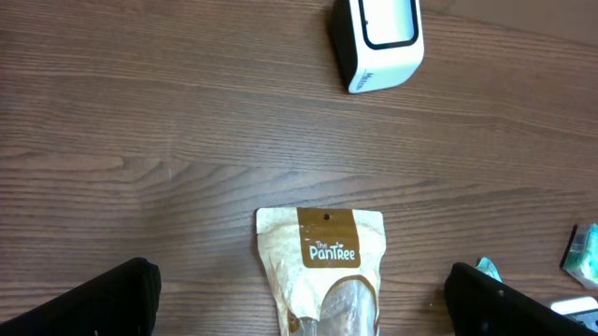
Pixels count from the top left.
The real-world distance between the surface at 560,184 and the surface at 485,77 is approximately 19.6 cm.
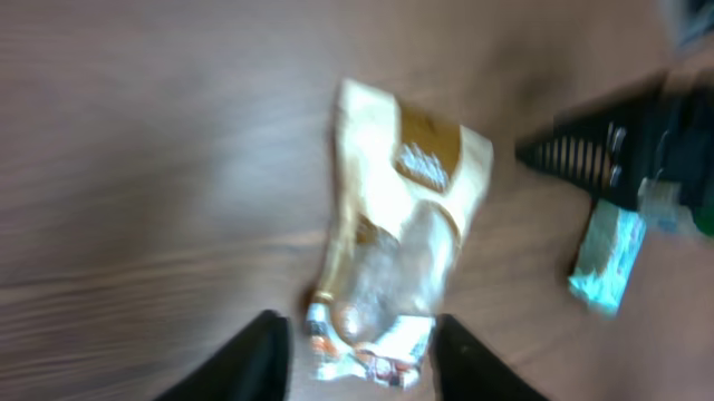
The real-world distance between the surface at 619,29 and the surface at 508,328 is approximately 33.7 cm.
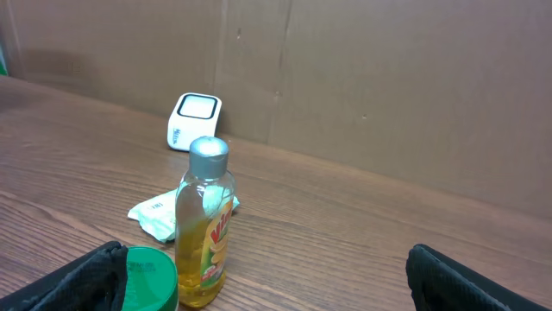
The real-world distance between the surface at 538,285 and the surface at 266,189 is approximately 40.2 cm.
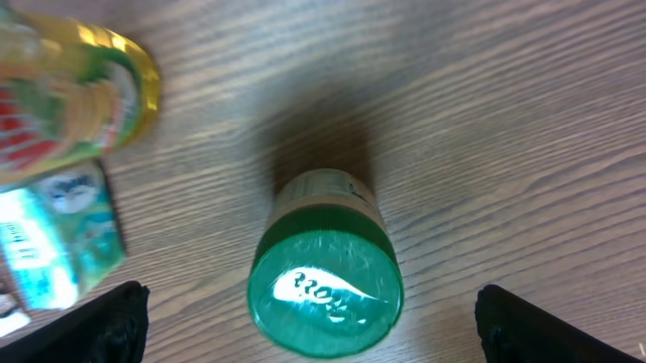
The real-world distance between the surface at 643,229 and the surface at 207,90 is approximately 29.4 cm.
